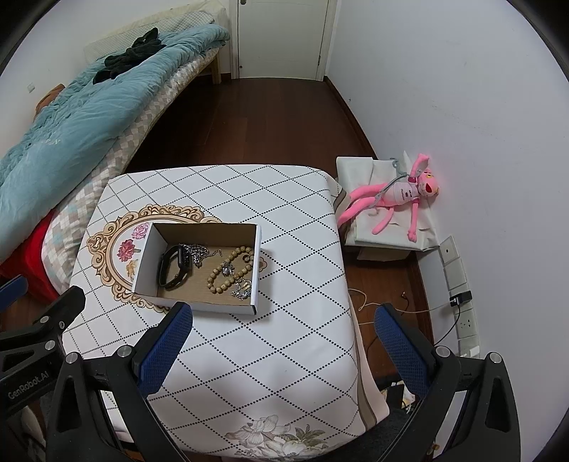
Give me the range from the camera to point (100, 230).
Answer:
369 mm.
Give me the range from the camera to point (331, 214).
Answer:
424 mm.
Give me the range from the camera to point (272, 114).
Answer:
1384 mm.
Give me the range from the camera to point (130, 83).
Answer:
508 mm.
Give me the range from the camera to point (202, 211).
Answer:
407 mm.
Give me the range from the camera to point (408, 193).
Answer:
694 mm.
